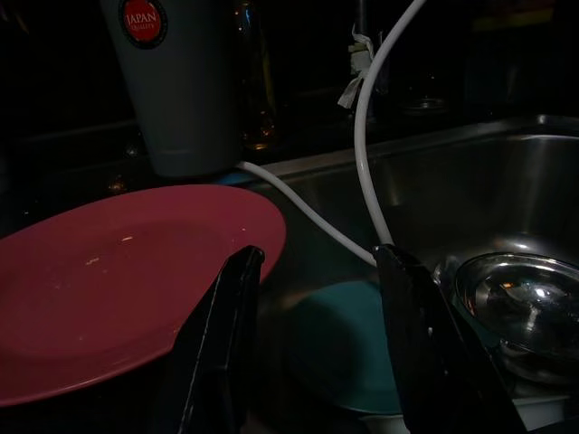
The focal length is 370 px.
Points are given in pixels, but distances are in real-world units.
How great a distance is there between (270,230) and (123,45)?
26.4 centimetres

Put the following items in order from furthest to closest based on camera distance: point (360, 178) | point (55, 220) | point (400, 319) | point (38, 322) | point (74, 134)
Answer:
point (74, 134)
point (360, 178)
point (55, 220)
point (38, 322)
point (400, 319)

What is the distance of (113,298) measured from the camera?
0.770 feet

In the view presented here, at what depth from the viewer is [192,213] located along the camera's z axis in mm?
307

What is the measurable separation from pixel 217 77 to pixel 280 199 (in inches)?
6.31

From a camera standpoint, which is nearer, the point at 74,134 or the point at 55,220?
the point at 55,220

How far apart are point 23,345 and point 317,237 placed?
0.35m

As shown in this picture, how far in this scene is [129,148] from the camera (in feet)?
1.69

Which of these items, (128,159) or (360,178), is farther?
(128,159)

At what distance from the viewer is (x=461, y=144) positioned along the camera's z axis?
0.51m

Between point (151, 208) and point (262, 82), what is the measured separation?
0.23 meters

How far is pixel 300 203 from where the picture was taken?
46.5 centimetres

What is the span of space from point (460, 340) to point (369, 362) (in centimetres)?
39.0

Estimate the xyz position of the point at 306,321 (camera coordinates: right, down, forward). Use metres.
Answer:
(0.015, 0.137, 0.483)

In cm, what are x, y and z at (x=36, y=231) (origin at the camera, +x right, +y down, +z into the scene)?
(-20.0, 1.2, 28.7)

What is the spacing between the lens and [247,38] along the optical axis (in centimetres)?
43.4

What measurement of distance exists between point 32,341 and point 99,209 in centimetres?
13.7

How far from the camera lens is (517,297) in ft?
1.44

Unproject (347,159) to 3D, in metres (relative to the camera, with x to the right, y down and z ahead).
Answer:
(0.070, -0.074, 0.488)

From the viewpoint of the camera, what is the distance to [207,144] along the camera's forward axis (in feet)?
1.34

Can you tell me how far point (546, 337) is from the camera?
400 mm

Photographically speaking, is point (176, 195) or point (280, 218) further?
point (176, 195)

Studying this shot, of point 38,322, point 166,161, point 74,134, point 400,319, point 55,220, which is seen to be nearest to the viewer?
point 400,319
